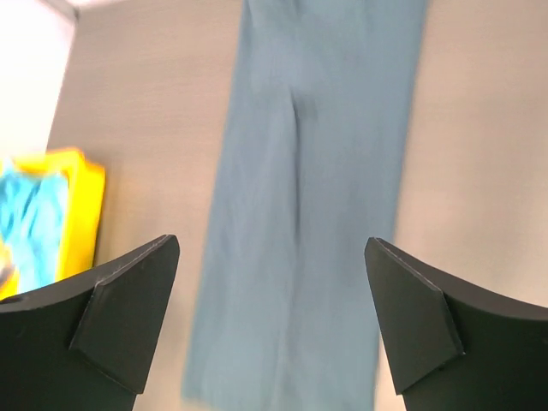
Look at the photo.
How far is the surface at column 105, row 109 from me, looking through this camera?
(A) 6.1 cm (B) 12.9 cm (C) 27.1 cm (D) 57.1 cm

(D)

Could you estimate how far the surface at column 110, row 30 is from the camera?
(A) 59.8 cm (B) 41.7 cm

(A)

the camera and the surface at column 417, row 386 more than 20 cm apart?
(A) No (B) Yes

(A)

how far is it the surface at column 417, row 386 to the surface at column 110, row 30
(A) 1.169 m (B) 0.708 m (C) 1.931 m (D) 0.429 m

(B)

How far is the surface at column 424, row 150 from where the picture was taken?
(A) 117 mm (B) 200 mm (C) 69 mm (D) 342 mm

(D)

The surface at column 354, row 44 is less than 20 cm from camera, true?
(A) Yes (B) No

(B)

